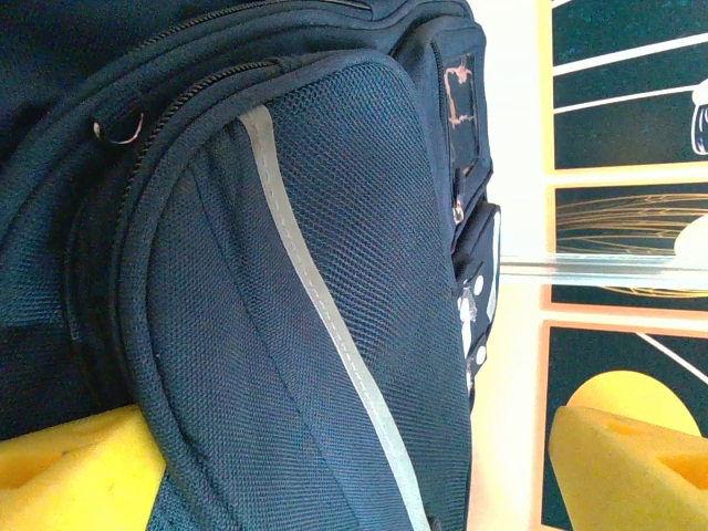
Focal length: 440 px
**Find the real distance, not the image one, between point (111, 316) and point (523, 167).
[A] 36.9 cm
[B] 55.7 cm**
B

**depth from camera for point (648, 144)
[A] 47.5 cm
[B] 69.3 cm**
A

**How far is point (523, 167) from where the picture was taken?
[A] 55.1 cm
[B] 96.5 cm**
A

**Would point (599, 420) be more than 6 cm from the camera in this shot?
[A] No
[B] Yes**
B

